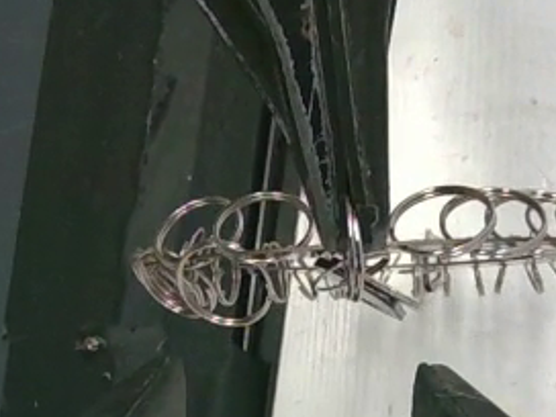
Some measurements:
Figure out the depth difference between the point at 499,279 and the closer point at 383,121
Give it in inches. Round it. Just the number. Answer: 8
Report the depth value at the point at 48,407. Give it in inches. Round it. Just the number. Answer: 17
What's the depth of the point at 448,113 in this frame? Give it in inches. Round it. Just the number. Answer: 15
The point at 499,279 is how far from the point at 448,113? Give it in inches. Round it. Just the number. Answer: 3
